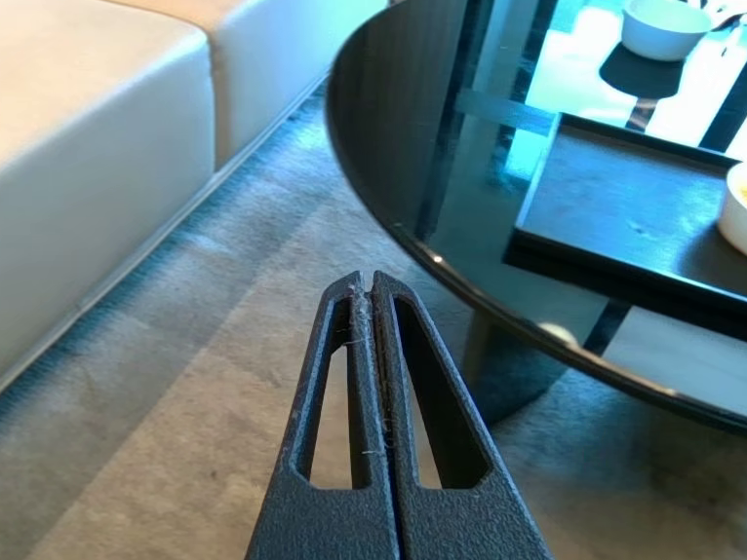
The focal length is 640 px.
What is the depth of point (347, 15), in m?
1.37
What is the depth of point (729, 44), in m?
0.91
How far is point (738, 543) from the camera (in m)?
0.84
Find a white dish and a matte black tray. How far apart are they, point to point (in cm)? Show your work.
White dish: pixel (666, 24), depth ≈ 88.4 cm
Matte black tray: pixel (613, 234), depth ≈ 58.2 cm
Gap across the image ≈ 40.8 cm
Depth gap = 88.4 - 58.2 = 30.2 cm
Straight-line distance = √(gap across the image² + depth gap²) = √(40.8² + 30.2²) = 50.8 cm
